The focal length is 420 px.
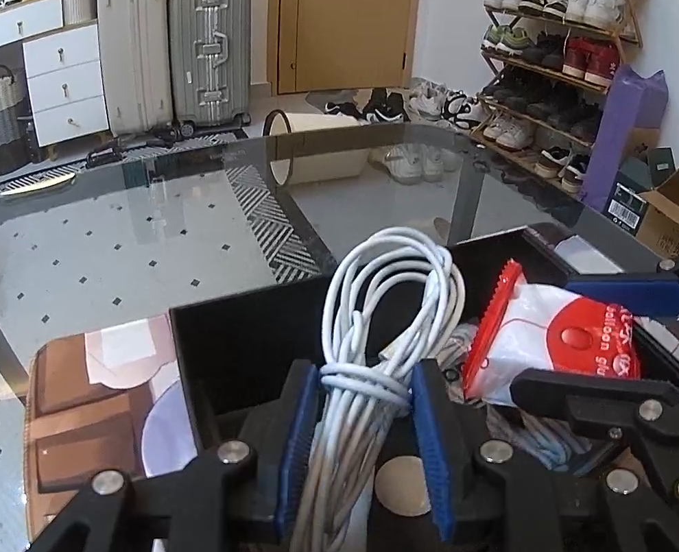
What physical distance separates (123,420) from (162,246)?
170 mm

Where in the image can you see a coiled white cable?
(383,315)

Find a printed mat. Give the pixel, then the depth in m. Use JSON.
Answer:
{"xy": [95, 411], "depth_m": 0.188}

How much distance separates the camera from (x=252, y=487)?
0.243 ft

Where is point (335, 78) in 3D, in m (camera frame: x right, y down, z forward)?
(-0.035, -1.174, 2.321)

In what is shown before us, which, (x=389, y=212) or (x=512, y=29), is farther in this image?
(x=512, y=29)

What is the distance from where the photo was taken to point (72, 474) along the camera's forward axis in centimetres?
15.6

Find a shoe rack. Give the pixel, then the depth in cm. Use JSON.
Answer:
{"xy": [562, 40], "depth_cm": 129.9}

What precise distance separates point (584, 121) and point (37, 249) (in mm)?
1643

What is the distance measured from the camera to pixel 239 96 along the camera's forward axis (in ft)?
5.577

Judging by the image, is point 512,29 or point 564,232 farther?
point 512,29

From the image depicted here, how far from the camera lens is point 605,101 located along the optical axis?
1234mm

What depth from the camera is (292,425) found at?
9.1cm

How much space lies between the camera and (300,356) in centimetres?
18.2

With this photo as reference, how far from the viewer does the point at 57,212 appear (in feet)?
1.198

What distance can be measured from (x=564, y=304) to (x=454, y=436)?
87 millimetres

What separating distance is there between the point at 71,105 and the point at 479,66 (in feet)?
6.529

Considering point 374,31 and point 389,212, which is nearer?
point 389,212

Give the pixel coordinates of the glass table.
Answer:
(129,232)

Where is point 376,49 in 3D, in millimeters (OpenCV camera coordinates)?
(211, -1376, 2290)

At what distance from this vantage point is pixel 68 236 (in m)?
0.330

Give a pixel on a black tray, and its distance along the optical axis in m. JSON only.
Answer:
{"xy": [232, 349], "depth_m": 0.161}
